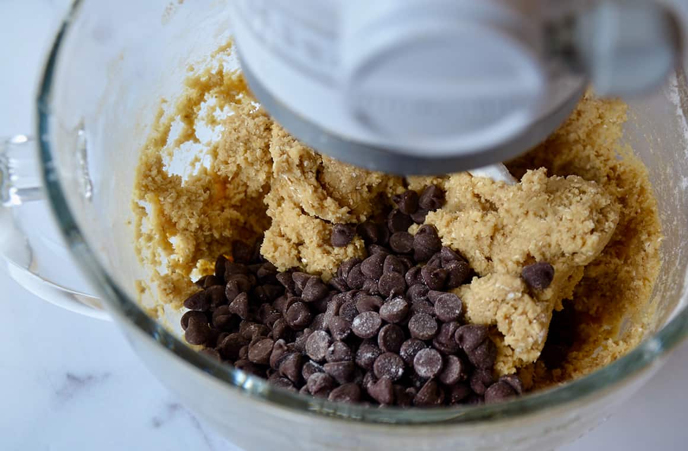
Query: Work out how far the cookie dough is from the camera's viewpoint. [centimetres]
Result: Approx. 35.3 cm.
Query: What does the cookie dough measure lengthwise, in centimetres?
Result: Approx. 18.4 cm.
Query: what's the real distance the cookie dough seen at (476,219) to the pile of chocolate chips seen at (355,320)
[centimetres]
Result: Approx. 5.3 cm.
